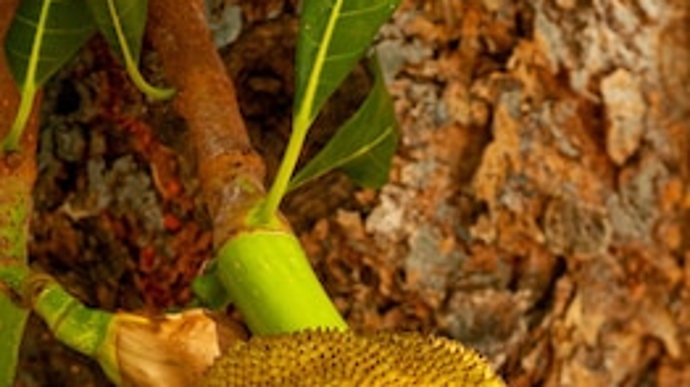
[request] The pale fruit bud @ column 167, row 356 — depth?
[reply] ~114.8 cm
